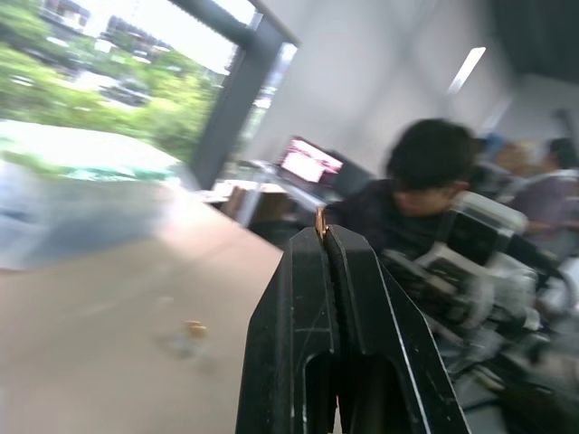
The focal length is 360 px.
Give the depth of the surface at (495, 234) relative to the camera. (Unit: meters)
Around 0.256 meters
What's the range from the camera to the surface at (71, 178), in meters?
Around 0.419 meters
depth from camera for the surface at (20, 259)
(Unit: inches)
Around 15.8 inches
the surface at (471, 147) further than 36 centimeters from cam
Yes
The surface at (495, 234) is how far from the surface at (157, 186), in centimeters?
Around 46.0 centimeters
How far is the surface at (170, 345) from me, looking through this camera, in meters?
Around 0.398 meters
